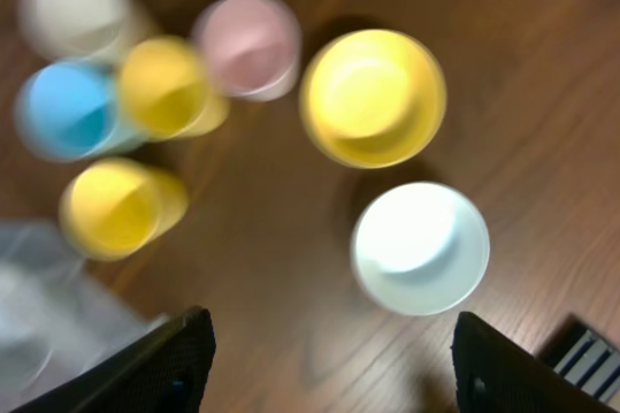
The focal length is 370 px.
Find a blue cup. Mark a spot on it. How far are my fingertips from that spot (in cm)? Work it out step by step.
Where the fingertips would meet: pixel (327, 341), depth ≈ 9.5 cm
Blue cup: pixel (71, 123), depth ≈ 33.1 cm
Forward = object depth - fingertip depth = 33.1 - 9.5 = 23.6 cm
Right of the fingertips ≈ -22.9 cm
Down from the fingertips ≈ -10.7 cm
Straight-line distance = sqrt(forward^2 + right^2 + down^2) = sqrt(23.6^2 + (-22.9)^2 + (-10.7)^2) = 34.6 cm
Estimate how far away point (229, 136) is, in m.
0.381
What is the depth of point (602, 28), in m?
0.353
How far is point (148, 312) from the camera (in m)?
0.401
